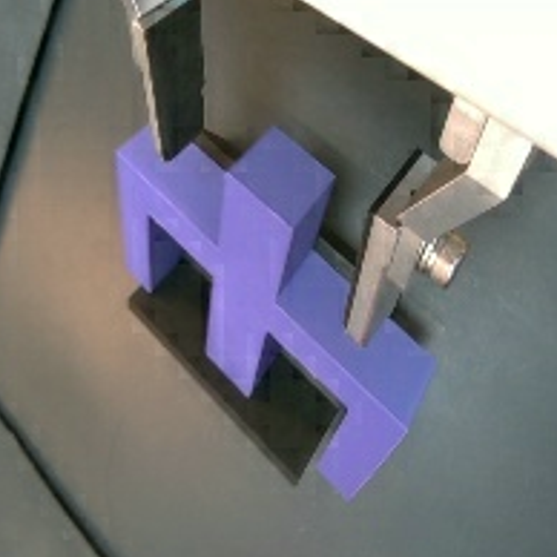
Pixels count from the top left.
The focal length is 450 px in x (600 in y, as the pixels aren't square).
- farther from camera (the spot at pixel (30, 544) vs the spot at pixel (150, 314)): the spot at pixel (30, 544)
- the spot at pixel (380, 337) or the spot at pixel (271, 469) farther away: the spot at pixel (271, 469)
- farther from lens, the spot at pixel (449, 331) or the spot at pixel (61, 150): the spot at pixel (61, 150)
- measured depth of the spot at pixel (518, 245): 8.8 in
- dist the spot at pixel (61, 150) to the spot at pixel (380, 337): 9.5 in
